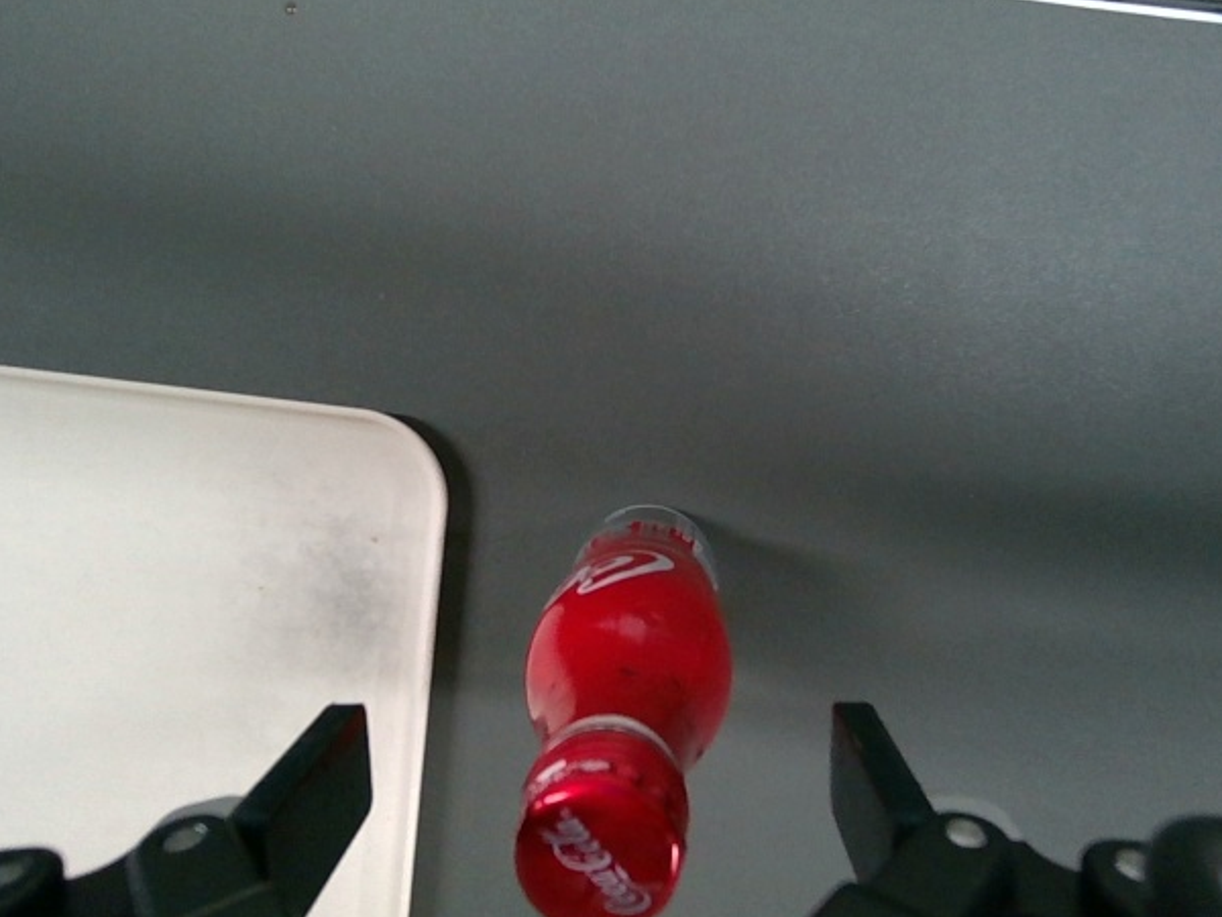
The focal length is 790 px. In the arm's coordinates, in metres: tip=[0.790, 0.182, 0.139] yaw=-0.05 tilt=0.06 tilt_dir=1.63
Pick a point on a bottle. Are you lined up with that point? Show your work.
Bottle: at (628, 675)
Where the gripper would land: (591, 718)
Error right in the image ≈ 0.008 m
Error up in the image ≈ 0.008 m
Image right, in the arm's axes = (cos(yaw), sin(yaw)) = (cos(-0.05), sin(-0.05)) = (0.999, -0.050)
Image up, in the arm's axes = (-sin(yaw), cos(yaw)) = (0.050, 0.999)
Move = error right × image right + error up × image up = 0.008 × (0.999, -0.050) + 0.008 × (0.050, 0.999) = (0.008, 0.008) m
New position = tip + move = (0.790, 0.182) + (0.008, 0.008) = (0.798, 0.190) m
Distance to move = √(0.008² + 0.008²) = 0.011 m
Lined up (within 0.02 m)? 0.011 < 0.02, so yes
